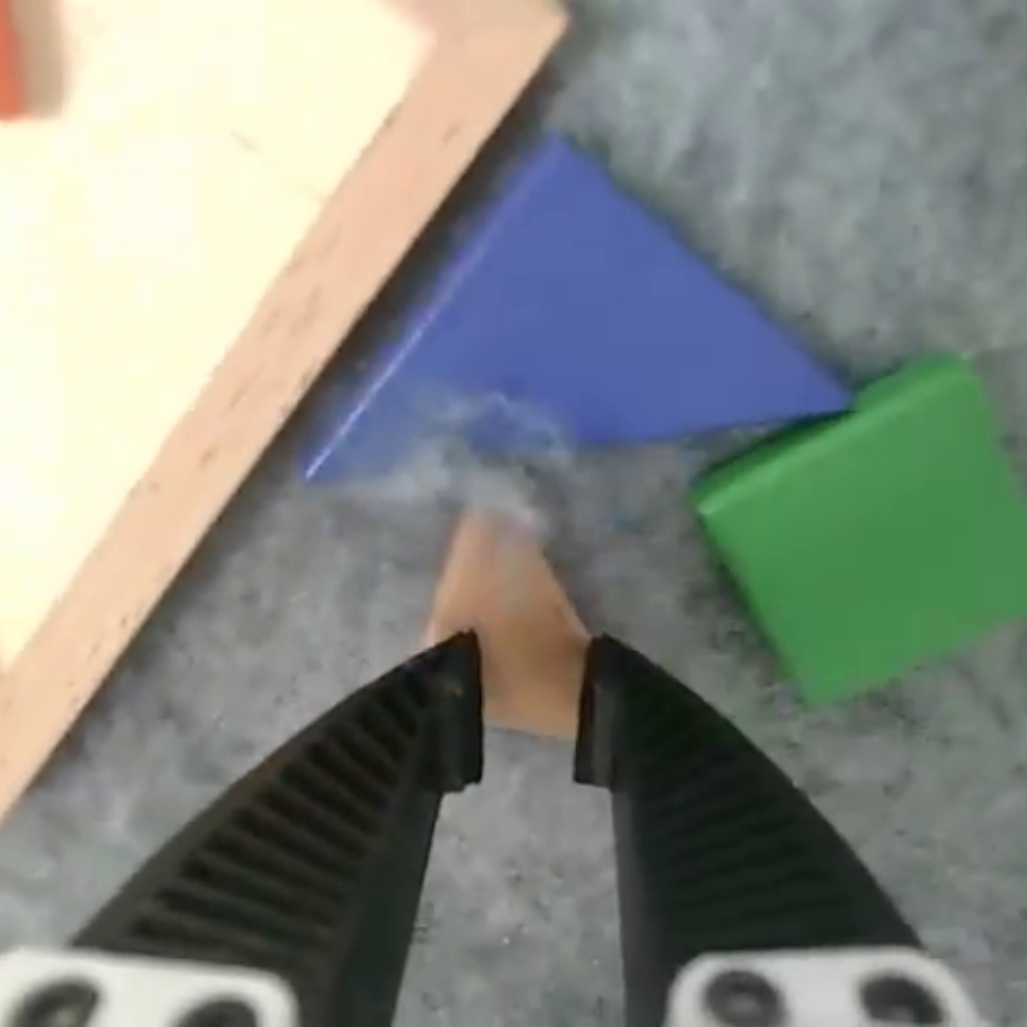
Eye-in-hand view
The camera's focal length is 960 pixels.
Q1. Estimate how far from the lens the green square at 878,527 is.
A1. roughly 11 centimetres

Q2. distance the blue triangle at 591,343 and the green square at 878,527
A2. roughly 4 centimetres

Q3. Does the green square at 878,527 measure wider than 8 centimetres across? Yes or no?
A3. no

